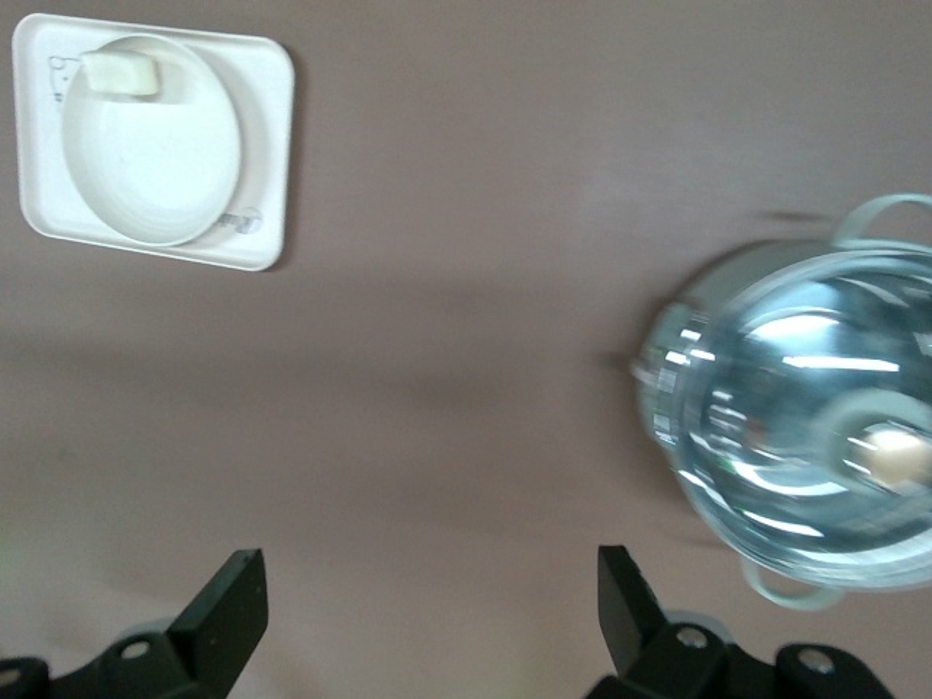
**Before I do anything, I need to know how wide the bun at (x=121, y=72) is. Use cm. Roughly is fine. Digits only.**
4

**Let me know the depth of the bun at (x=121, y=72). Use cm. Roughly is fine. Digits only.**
52

